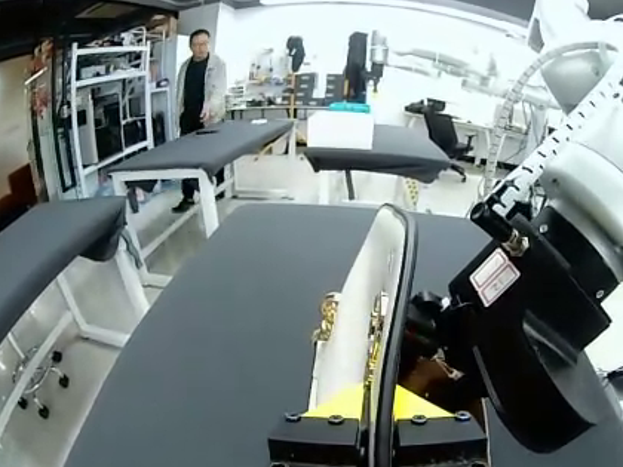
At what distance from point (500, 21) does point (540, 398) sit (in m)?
6.49

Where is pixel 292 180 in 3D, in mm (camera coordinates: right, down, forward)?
(-231, -632, 3696)

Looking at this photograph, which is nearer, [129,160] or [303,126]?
[129,160]

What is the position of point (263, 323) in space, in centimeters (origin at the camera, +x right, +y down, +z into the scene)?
(-7.2, 12.6, 43.3)

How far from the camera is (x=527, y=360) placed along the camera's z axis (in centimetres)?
9.6

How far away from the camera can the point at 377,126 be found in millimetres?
2316

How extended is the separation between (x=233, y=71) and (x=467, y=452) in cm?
611.3

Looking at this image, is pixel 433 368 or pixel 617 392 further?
pixel 617 392

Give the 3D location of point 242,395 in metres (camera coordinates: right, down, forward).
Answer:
(-0.087, 0.181, 0.324)

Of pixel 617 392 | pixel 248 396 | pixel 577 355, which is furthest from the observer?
pixel 617 392

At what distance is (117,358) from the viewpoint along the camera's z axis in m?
0.37

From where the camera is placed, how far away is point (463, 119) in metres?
4.44

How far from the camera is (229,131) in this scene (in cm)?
217.7

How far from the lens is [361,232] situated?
27.07 inches

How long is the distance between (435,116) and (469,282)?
4.19 metres

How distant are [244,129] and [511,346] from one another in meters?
2.36

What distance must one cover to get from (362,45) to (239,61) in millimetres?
2457

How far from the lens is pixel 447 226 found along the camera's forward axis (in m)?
0.72

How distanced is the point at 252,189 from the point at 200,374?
3.19m

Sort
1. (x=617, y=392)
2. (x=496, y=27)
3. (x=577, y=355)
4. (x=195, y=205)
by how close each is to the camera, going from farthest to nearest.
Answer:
(x=496, y=27), (x=195, y=205), (x=617, y=392), (x=577, y=355)

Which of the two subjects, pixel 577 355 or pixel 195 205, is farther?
pixel 195 205

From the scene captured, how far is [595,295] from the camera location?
10.4 cm

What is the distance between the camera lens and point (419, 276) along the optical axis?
1.730ft
